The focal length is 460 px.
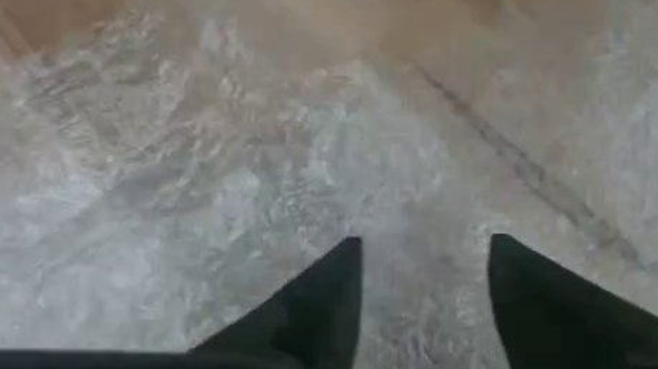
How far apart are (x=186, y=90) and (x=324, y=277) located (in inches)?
3.88

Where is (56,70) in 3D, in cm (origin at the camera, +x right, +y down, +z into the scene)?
(-8.9, -3.8, 16.0)

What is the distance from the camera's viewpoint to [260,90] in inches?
6.07

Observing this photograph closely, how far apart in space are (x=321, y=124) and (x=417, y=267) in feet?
0.18

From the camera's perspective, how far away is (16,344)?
5.23 inches

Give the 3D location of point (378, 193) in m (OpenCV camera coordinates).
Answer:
(0.016, 0.003, 0.142)

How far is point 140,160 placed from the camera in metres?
0.15

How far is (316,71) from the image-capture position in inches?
6.12

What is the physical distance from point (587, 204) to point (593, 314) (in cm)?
8.7

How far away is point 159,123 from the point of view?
0.15 m

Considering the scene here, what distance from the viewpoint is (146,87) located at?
0.16 metres

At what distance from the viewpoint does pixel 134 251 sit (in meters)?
0.14

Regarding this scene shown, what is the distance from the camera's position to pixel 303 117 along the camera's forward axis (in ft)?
0.49

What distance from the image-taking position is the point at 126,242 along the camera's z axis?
140 mm

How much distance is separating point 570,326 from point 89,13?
175mm

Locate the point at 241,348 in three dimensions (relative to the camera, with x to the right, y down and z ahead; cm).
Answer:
(-1.1, 2.0, 5.9)

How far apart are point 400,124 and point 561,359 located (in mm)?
93
